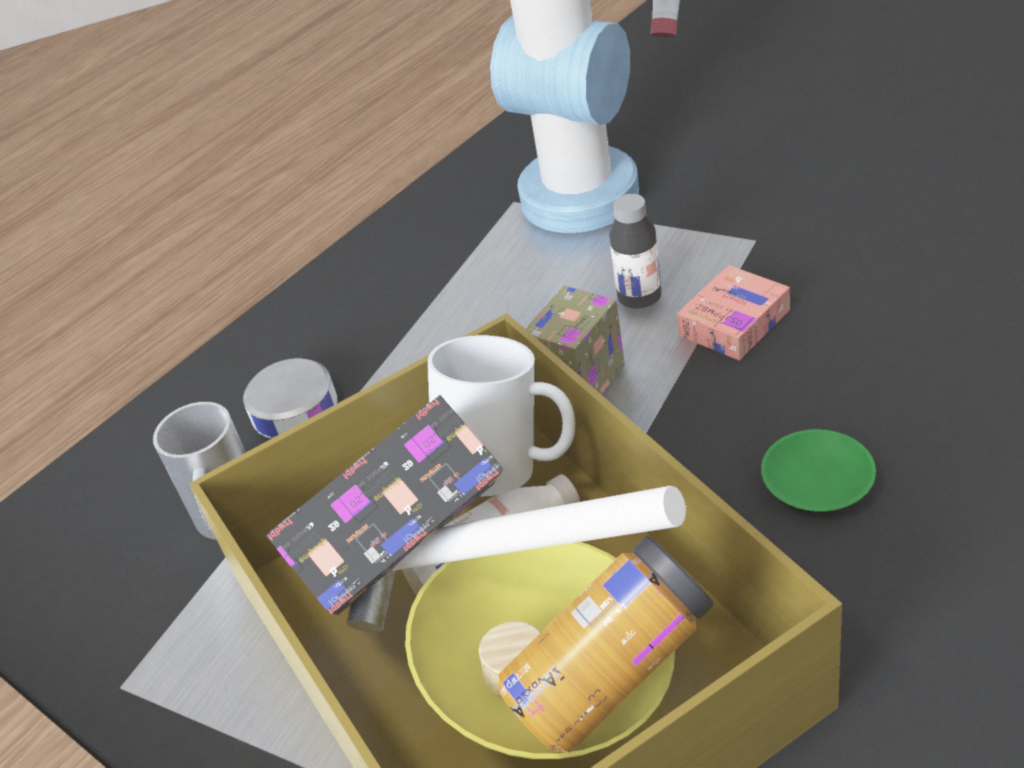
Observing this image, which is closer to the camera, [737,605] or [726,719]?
[726,719]

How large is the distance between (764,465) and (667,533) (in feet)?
0.376

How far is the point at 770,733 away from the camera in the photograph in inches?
31.71

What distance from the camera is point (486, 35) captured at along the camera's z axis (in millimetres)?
3531

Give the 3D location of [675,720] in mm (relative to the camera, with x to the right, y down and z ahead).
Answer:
(98, 202, 723)

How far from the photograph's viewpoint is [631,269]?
1.169 metres

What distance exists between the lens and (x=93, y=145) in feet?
11.214

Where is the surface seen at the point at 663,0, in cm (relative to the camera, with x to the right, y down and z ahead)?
(17.6, -44.6, 139.9)

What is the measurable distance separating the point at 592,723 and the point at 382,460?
22.2cm

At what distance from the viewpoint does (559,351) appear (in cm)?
106.4

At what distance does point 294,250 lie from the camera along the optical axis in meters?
2.862

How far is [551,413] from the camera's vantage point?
104.3cm

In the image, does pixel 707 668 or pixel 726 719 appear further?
pixel 707 668

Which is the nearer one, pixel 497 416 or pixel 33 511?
pixel 497 416

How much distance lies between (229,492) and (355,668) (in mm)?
172

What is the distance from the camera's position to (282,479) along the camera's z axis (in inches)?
38.82

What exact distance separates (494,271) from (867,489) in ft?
1.597
